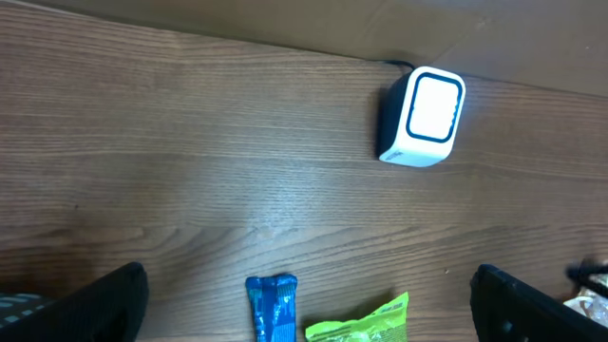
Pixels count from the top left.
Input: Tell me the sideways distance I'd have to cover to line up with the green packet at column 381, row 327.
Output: right 3.7 inches
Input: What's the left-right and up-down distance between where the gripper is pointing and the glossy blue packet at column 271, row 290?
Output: left 1.7 inches, then down 8.5 inches
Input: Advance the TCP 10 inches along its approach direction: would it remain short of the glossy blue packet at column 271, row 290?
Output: no
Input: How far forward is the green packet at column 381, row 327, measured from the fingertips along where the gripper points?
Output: ~7.6 inches
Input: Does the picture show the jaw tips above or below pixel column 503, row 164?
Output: below
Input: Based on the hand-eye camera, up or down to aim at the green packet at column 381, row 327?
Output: down
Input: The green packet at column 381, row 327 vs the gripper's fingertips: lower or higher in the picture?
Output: lower
